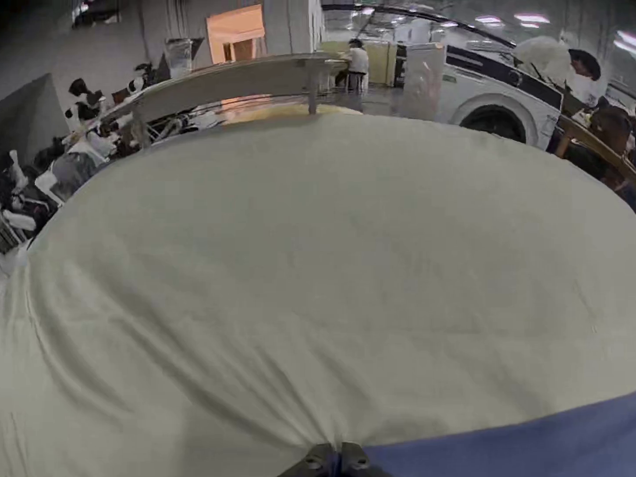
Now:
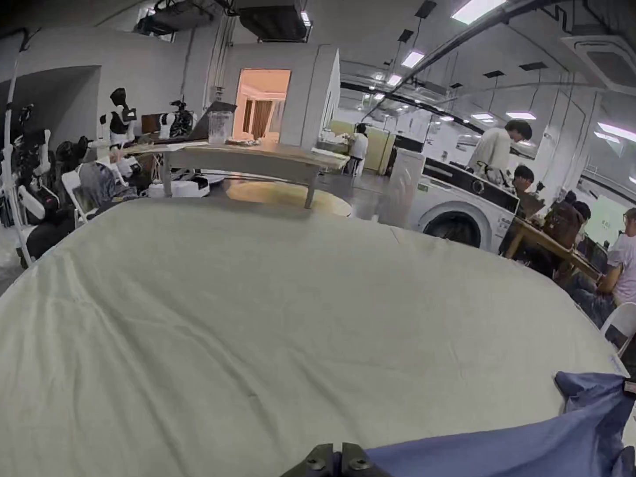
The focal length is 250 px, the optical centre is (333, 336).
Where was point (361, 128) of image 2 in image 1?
[357, 42]
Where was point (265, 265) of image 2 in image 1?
[253, 179]
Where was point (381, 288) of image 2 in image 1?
[442, 185]
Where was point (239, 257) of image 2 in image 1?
[215, 179]
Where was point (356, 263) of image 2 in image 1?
[394, 157]
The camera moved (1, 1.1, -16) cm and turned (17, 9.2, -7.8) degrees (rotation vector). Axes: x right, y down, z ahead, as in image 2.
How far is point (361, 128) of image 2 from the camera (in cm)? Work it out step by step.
In image 1: (357, 42)
Lens distortion: too large to triangulate
Estimated depth ≈ 446.8 cm
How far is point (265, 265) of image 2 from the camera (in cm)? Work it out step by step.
In image 1: (253, 179)
Lens distortion: too large to triangulate
Estimated depth ≈ 42.4 cm
